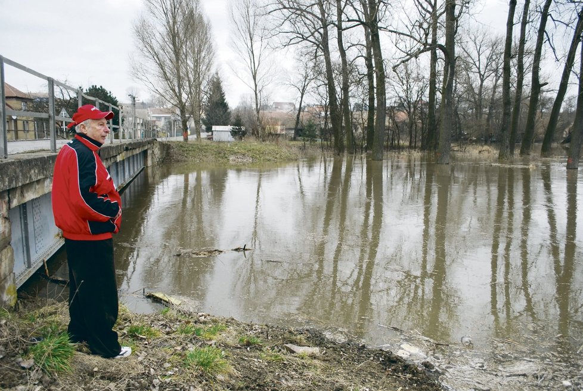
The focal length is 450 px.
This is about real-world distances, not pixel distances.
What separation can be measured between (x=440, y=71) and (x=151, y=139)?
17739 millimetres

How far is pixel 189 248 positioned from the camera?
800cm

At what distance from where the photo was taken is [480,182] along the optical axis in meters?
15.9

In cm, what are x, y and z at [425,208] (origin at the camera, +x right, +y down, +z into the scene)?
(339, 32, 1134)

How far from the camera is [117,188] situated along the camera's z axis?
1405 centimetres

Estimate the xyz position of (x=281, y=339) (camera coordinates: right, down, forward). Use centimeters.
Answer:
(-10, 140, 437)

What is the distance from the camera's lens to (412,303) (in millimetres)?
5574

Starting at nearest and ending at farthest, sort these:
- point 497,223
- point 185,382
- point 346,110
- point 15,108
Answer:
point 185,382 → point 15,108 → point 497,223 → point 346,110

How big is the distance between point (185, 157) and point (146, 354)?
84.3 feet

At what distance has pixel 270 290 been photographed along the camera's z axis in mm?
6059

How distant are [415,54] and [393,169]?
5.53m

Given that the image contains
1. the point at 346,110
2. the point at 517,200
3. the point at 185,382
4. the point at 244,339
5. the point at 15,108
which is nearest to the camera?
the point at 185,382

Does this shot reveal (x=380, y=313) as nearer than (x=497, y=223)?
Yes

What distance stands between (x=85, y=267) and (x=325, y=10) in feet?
68.7

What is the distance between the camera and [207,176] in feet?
65.9

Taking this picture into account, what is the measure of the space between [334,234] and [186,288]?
3.62 metres

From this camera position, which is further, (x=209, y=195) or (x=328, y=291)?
(x=209, y=195)

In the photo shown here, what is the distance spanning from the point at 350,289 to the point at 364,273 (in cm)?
65

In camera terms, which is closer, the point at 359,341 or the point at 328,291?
the point at 359,341

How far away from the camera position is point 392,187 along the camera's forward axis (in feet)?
49.9

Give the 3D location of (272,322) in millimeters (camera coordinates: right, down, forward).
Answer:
(-212, 1431, 5062)

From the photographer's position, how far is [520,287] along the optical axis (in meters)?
6.03

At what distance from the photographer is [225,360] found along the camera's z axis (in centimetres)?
342
